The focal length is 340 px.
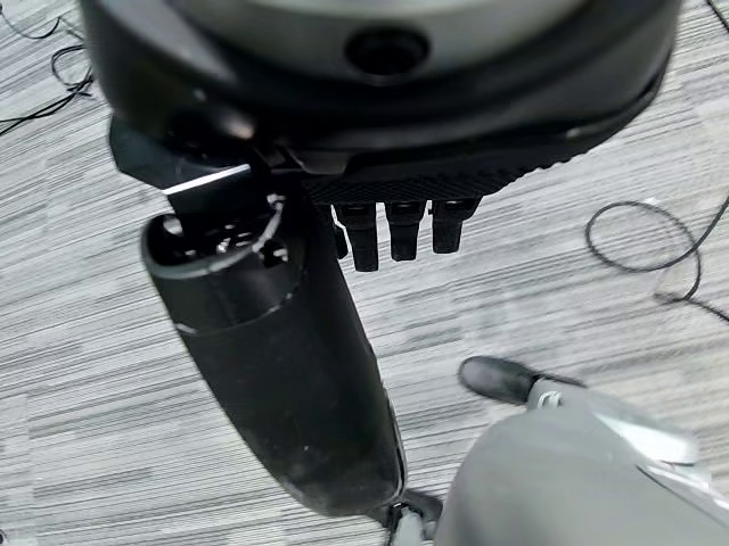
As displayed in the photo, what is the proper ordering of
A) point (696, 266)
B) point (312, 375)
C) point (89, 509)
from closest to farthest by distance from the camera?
point (312, 375), point (696, 266), point (89, 509)

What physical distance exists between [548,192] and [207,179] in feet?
2.134

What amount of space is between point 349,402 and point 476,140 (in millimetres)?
60

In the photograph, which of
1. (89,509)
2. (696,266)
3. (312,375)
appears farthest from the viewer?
(89,509)

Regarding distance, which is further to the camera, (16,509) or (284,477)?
(16,509)

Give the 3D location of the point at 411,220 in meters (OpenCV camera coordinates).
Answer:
(0.017, -0.022, 0.121)

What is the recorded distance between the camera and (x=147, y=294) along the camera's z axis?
73.2 cm

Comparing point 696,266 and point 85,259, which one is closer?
point 696,266

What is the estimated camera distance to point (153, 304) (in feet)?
2.379

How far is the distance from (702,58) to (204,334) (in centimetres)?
88.5

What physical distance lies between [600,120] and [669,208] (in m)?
0.681

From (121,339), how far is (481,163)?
870 mm

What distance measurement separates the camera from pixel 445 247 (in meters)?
0.159

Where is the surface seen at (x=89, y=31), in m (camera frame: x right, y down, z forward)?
(-0.037, -0.034, 0.046)

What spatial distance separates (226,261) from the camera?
0.056 metres

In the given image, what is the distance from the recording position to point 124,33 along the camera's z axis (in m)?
0.043

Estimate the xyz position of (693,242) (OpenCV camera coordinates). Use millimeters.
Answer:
(521, -64, 539)

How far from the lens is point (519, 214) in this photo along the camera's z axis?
0.596m

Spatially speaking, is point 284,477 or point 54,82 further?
point 54,82

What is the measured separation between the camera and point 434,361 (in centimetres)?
59.2

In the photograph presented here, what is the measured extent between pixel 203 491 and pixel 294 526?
0.189 metres

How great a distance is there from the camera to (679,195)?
551 millimetres

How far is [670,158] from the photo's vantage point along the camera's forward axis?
56.1 cm
